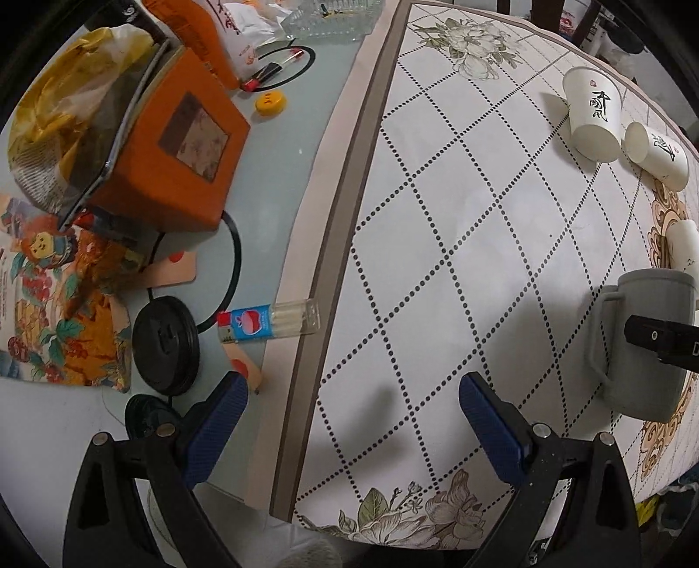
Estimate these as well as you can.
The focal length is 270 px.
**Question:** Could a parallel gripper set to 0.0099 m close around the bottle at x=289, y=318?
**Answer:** no

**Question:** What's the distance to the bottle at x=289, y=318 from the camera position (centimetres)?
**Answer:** I'd estimate 18.3 cm.

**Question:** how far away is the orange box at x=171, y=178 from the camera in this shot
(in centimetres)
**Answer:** 14.1 cm, roughly.

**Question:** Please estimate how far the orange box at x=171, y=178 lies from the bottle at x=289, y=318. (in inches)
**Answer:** Around 5.2 in.

